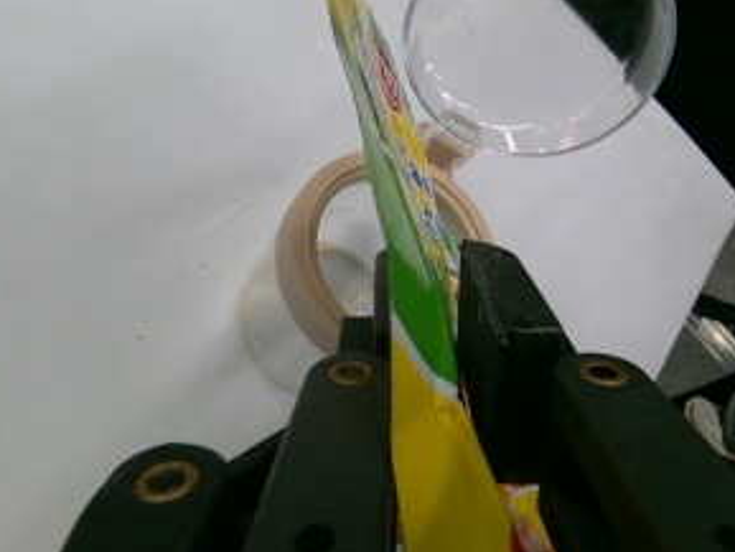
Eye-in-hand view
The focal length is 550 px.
distance from camera to the point at <11, 359> in centimetres? Leave out the unit.
Answer: 21.8
distance from camera to the point at <492, 6> in centimetres? Leave out the unit.
Answer: 16.9
distance from camera to the point at <614, 92> in centimetres? Leave out the unit.
Answer: 17.3
distance from camera to the point at <469, 85> in centimetres? Leave out the unit.
Answer: 18.7
distance from camera to the point at <652, 446> in centimetres? Leave out the unit.
Answer: 6.0
distance from camera to the point at <675, 359> in centimetres? Leave out the unit.
Answer: 131.0
